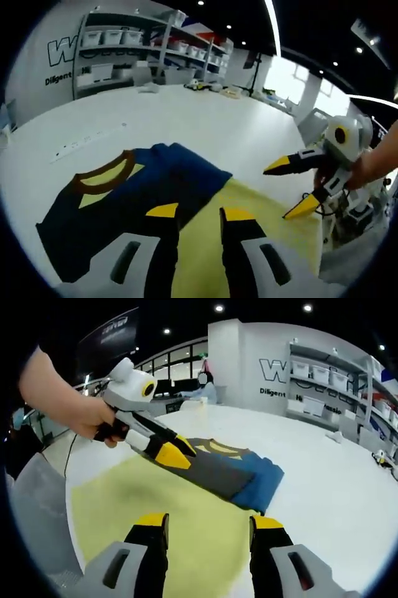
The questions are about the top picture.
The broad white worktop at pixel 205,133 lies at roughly 39 cm from the camera.
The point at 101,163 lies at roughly 20 cm from the camera.
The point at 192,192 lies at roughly 20 cm from the camera.
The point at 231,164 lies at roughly 29 cm from the camera.
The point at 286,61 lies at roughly 370 cm from the camera.
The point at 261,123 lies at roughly 64 cm from the camera.
